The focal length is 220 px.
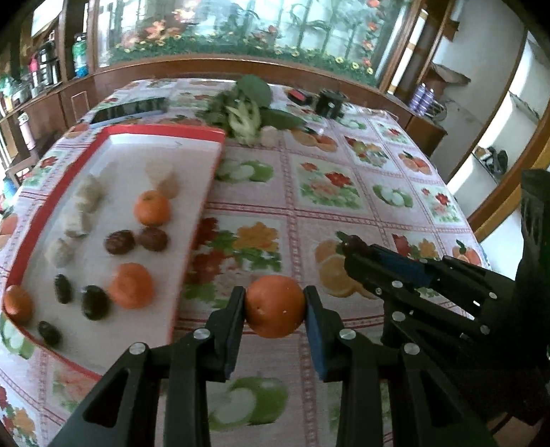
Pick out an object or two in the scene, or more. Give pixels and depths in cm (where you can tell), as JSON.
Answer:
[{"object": "orange tangerine", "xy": [275, 307], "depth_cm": 9.9}, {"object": "dark flat slab", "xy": [131, 108], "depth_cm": 32.2}, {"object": "red-rimmed tray", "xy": [200, 203]}]

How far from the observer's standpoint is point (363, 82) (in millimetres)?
1099

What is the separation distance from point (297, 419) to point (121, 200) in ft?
0.893

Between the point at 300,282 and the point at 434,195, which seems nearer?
the point at 300,282

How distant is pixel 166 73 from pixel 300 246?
4.072 feet

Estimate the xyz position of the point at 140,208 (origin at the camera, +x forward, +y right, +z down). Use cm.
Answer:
(17.1, -12.2, -1.5)

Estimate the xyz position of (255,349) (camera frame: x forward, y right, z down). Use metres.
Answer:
(0.147, -0.015, 0.096)

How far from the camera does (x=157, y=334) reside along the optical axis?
0.133m

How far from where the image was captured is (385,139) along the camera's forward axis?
447 mm

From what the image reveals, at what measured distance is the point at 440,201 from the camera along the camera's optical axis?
33.5 cm

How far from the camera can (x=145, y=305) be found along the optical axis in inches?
5.67

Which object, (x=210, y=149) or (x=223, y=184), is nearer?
(x=223, y=184)

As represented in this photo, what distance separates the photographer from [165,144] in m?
0.271

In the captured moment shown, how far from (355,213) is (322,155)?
0.399ft

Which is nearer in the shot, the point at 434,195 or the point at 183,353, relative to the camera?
the point at 183,353

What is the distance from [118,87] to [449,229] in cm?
155.8

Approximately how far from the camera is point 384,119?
0.528m

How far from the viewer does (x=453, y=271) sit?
0.112 meters
